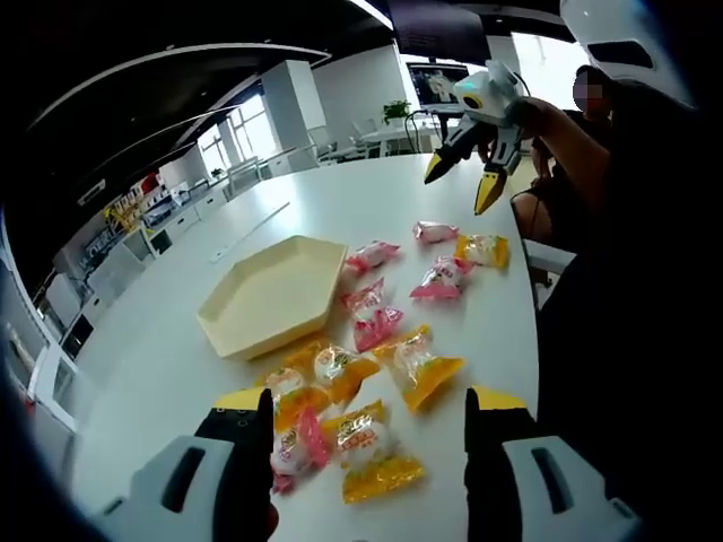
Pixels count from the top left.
Question: In which direction, leftward or rightward from the camera, would a sideways sweep of the yellow packet at (377,468) bring it into contact with the orange packet at (488,251)?
Answer: Rightward

Question: If a tape measure were stretched from the yellow packet at (377,468) to the orange packet at (488,251), which way would it unroll in the image, right or left?
Answer: Right

Question: In a y-up frame laid over the photo, is the y component of the offset vector from the orange packet at (488,251) toward the yellow packet at (377,468) negative or positive?
Answer: Negative

